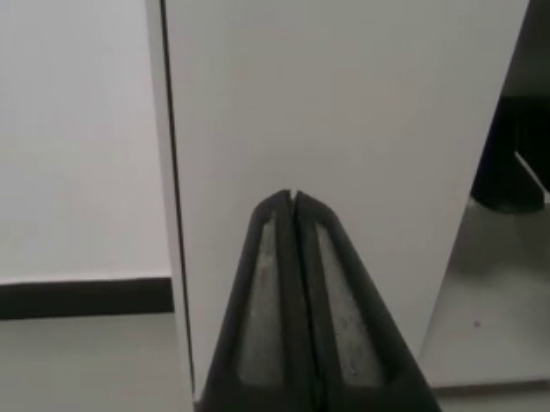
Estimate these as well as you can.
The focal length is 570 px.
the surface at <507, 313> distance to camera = 801 millimetres
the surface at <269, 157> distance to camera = 462 millimetres
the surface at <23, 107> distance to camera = 722 millimetres
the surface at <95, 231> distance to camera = 847 millimetres
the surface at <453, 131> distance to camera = 481 millimetres
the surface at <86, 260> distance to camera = 875 millimetres
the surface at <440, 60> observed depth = 440 millimetres
